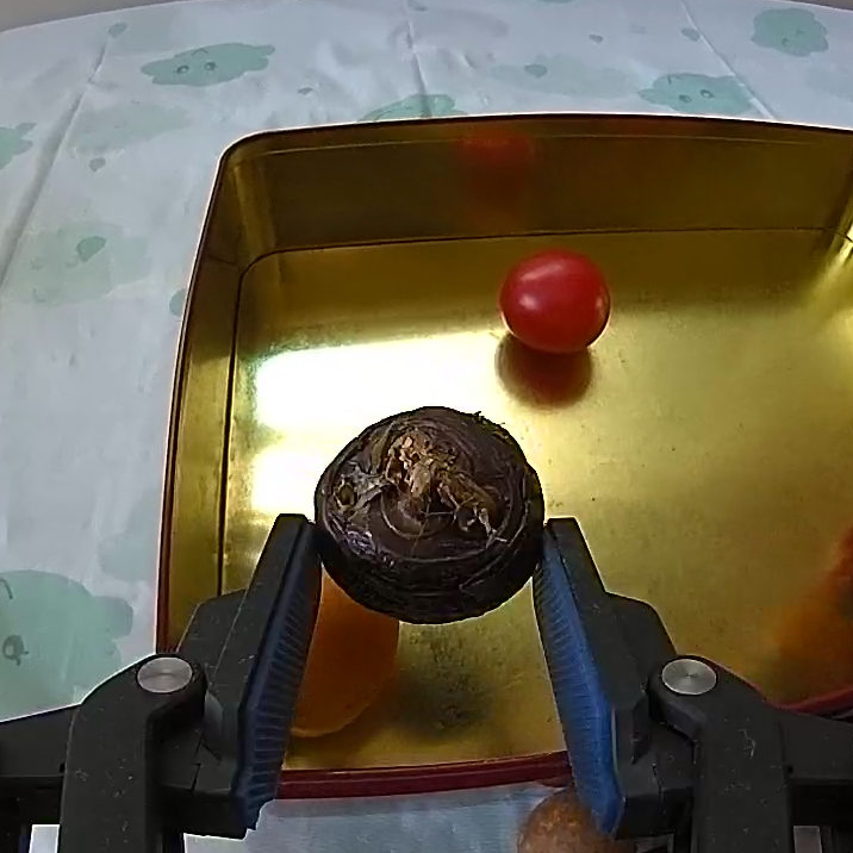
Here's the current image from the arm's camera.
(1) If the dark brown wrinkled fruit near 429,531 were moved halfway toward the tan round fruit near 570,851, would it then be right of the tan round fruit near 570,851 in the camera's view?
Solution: No
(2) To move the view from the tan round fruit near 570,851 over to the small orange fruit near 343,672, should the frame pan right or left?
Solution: Left
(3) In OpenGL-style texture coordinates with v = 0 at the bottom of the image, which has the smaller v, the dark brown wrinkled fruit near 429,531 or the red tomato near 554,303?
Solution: The dark brown wrinkled fruit
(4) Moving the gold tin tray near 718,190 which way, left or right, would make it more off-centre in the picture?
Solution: Right
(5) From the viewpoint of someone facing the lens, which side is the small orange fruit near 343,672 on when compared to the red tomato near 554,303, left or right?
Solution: Right
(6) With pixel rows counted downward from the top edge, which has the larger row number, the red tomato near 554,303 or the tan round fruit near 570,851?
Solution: The tan round fruit
